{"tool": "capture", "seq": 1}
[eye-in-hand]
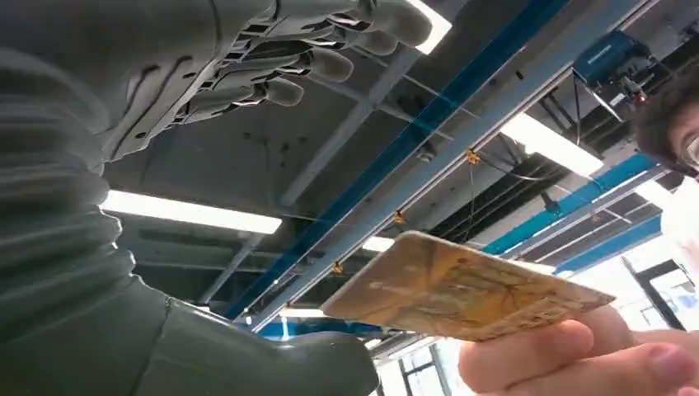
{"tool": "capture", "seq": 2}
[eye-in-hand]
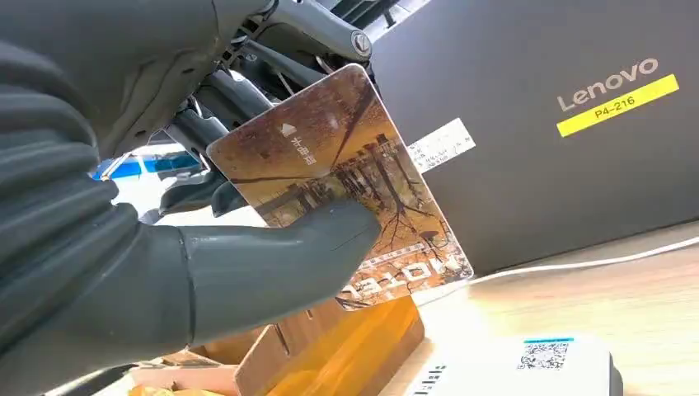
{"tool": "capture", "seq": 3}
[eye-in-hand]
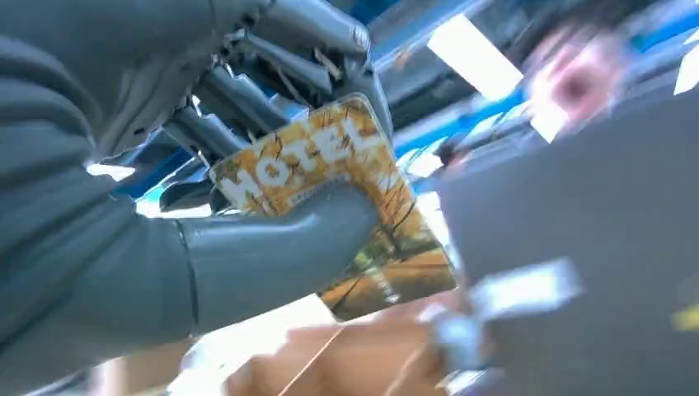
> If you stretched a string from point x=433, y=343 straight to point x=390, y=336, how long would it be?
About 0.04 m
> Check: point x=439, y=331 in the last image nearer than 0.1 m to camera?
No
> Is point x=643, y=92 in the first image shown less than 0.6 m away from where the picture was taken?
No
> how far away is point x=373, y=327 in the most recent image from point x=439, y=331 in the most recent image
About 0.05 m
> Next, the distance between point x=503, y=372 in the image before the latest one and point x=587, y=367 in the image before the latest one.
About 0.03 m
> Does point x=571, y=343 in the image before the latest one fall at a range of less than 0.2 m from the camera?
Yes
